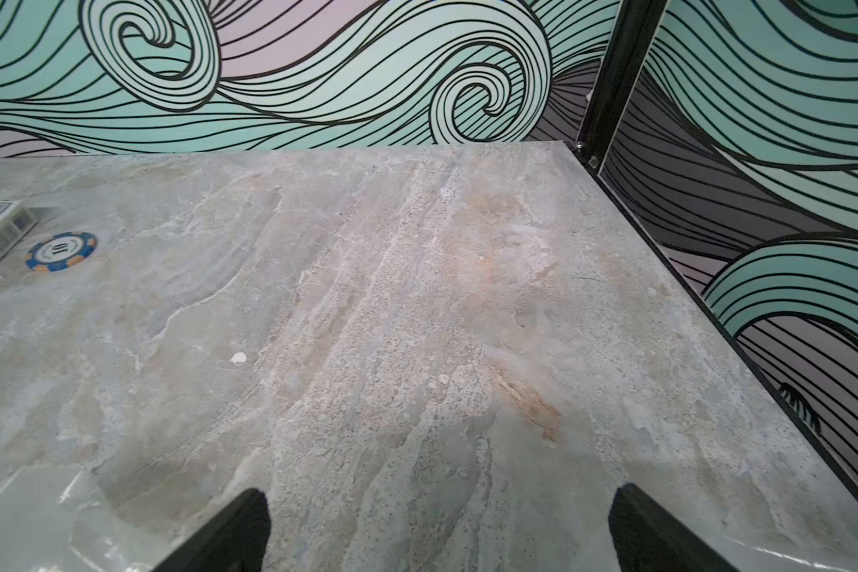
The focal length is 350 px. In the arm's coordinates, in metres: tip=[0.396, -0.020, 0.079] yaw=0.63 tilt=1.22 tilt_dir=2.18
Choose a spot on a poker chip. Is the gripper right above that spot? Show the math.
Poker chip: pixel (62, 251)
Going straight down, the gripper lands at: (419, 559)
Gap right in the picture ≈ -0.260 m
Gap up in the picture ≈ 0.165 m
Picture right, in the arm's axes = (cos(yaw), sin(yaw)) = (cos(0.63), sin(0.63)) = (0.808, 0.589)
Picture up, in the arm's axes = (-sin(yaw), cos(yaw)) = (-0.589, 0.808)
Move = gap right · picture right + gap up · picture up = -0.260 · (0.808, 0.589) + 0.165 · (-0.589, 0.808) = (-0.307, -0.020) m
Goal = tip + move = (0.396, -0.020) + (-0.307, -0.020) = (0.089, -0.040) m
Length of the move = √((-0.307)² + (-0.020)²) = 0.308 m
Lined up (within 0.02 m)? 0.308 ≥ 0.02, so no
